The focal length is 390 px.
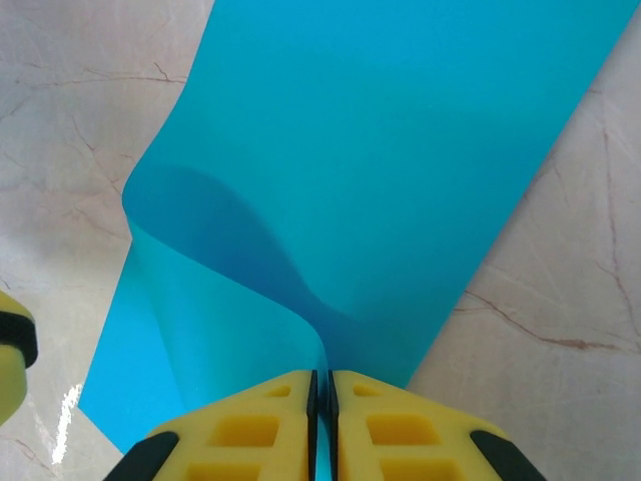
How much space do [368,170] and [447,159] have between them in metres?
0.02

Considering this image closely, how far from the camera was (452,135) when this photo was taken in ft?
0.28

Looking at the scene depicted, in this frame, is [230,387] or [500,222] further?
[230,387]

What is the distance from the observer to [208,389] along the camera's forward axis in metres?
0.12

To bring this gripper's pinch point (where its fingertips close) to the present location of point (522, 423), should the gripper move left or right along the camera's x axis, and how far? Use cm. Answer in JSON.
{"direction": "right", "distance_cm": 4.3}

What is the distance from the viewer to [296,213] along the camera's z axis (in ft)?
0.34

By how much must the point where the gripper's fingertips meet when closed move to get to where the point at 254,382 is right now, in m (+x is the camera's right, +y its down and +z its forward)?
(-0.019, 0.005, 0.019)

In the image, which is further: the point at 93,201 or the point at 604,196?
the point at 93,201

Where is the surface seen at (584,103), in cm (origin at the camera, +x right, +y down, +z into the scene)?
(5.2, -2.7, 7.5)

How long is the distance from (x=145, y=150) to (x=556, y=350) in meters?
0.12

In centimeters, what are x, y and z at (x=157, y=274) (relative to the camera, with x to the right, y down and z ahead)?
(-5.0, 1.0, 12.5)

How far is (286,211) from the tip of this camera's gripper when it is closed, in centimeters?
4.5

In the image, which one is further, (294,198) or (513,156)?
(294,198)

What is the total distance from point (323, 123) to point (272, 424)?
0.224ft

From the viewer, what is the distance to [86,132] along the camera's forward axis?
13.5cm

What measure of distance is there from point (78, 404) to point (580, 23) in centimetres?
19.0

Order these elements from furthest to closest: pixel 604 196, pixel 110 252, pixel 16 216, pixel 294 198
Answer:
pixel 16 216 > pixel 110 252 > pixel 294 198 > pixel 604 196

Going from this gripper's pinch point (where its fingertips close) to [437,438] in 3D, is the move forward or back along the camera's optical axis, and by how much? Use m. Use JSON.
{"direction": "back", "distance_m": 0.030}

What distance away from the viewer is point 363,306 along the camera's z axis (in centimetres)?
9.6

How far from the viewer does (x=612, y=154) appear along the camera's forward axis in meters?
0.07

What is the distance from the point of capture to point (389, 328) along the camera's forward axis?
94 mm

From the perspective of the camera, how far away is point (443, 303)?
0.290 ft

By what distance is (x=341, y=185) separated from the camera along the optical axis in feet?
0.32

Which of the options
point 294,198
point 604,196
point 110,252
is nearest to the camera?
point 604,196

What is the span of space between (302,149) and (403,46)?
0.03 meters

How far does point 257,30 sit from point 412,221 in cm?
6.5

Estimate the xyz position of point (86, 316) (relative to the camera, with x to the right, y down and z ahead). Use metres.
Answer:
(-0.084, 0.027, 0.143)
